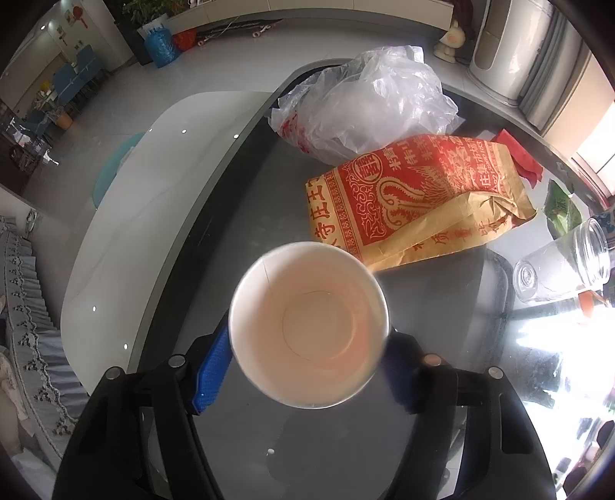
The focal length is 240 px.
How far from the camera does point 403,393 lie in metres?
0.068

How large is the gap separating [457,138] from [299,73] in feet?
0.850

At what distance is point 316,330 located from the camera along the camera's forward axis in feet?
0.363

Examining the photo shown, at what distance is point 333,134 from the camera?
0.499 feet

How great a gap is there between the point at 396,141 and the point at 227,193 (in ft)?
0.578

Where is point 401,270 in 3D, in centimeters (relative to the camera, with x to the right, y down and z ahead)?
(9.1, 1.4, 20.8)

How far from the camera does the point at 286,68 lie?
990 millimetres

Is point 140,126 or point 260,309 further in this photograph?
point 140,126

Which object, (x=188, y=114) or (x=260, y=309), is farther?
(x=188, y=114)

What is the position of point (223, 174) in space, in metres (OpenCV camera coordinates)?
(-0.084, -0.086, 0.229)

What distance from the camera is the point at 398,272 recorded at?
0.208 meters

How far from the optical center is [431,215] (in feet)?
0.423

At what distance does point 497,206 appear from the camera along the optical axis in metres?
0.129

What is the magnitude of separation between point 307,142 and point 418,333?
0.192m

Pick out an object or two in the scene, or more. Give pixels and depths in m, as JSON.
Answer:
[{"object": "paper cup", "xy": [308, 327], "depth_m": 0.112}]

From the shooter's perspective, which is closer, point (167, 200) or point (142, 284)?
point (142, 284)

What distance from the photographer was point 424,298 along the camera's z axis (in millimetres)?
200

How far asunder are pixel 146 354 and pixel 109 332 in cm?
13.2
